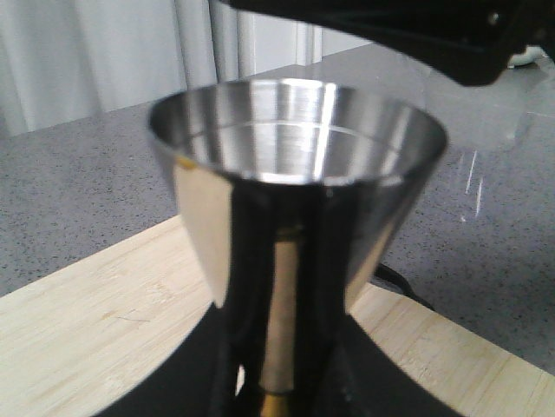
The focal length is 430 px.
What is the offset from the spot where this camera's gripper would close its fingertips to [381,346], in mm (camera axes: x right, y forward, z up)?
(55, 112, -49)

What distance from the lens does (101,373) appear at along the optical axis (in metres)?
0.215

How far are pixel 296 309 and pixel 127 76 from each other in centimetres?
63.5

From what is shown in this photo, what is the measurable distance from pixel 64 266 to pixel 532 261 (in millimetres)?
343

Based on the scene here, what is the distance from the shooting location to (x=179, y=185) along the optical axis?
0.063 metres

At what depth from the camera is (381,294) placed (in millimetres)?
262

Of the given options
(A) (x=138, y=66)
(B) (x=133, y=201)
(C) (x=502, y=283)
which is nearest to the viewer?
(C) (x=502, y=283)

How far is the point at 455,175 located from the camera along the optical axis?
438mm

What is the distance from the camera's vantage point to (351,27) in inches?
4.25

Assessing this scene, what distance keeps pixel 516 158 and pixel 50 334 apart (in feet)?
1.521

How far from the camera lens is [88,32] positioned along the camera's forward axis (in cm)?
58.1

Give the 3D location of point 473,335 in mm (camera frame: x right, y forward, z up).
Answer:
(106, 234, -78)

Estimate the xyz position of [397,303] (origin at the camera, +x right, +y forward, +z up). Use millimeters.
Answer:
(71, 255, -67)

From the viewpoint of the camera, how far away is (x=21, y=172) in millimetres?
448

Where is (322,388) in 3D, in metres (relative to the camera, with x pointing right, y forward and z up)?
(0.007, 0.069, -0.031)

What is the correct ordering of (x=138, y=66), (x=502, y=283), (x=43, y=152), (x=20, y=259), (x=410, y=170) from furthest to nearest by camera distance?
(x=138, y=66) > (x=43, y=152) > (x=20, y=259) > (x=502, y=283) > (x=410, y=170)

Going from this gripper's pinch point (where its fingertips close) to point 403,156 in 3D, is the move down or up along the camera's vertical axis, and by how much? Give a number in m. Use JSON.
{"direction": "up", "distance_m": 0.041}

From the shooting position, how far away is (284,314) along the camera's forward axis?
6.8 cm

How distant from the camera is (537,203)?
1.273 ft

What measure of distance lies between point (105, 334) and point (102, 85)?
18.57 inches

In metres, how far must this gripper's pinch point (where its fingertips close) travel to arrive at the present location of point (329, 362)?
0.042

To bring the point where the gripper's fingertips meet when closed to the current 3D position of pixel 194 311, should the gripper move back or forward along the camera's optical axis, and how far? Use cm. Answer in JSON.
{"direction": "forward", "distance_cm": 13.4}

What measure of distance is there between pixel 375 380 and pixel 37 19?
0.585 m

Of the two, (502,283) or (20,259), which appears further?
(20,259)

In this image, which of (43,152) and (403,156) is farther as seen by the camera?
(43,152)

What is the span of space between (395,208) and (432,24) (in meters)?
0.066

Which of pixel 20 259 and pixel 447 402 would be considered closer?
pixel 447 402
